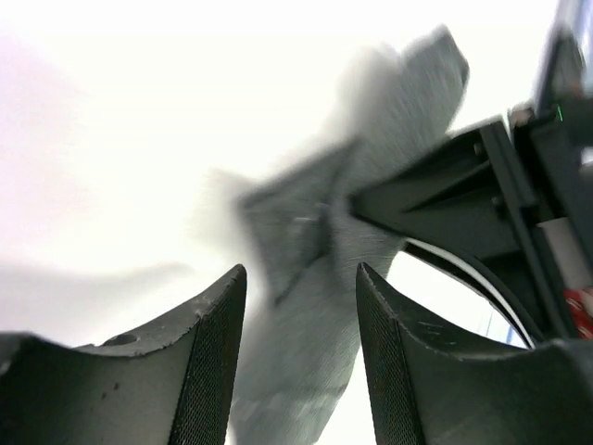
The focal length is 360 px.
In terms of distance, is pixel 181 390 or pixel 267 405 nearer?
pixel 181 390

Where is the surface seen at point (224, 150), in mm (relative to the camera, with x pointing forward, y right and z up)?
(180, -38, 36)

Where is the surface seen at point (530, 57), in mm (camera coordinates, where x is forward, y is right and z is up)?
(364, 232, 169)

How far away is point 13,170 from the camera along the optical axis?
0.432ft

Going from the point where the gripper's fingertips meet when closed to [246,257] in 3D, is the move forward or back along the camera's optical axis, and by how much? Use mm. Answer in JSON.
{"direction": "forward", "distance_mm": 43}

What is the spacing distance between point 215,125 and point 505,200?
13.5 centimetres

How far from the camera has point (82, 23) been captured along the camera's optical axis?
14.0 centimetres

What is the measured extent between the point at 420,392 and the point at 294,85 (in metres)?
0.175

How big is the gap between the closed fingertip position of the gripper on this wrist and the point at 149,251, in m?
0.068

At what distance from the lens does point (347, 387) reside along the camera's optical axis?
245mm

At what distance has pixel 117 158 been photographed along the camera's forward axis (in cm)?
15.2

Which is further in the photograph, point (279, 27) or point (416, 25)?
point (416, 25)

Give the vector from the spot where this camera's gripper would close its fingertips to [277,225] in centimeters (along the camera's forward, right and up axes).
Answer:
(5.3, -1.2, 1.8)

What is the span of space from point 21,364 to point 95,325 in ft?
0.438

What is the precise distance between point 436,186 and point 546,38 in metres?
0.328

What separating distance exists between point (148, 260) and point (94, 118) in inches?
2.49

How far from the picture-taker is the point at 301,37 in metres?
0.201

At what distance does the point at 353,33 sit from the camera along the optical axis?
223 mm

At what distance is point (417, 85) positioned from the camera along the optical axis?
0.787 ft

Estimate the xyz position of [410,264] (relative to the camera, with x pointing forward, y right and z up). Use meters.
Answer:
(0.276, 0.082, -0.031)

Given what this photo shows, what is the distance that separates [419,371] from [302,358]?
0.162 metres

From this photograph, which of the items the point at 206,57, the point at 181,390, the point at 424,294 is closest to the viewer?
the point at 181,390

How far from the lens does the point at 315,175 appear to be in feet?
0.702

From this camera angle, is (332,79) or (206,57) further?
(332,79)

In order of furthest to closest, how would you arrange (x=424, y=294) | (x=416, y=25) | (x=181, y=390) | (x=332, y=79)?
(x=424, y=294) > (x=416, y=25) > (x=332, y=79) > (x=181, y=390)

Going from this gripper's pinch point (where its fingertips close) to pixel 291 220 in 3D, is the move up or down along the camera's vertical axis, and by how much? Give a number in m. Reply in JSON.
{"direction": "up", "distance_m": 0.021}

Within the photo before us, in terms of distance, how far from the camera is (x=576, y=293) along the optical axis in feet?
0.417
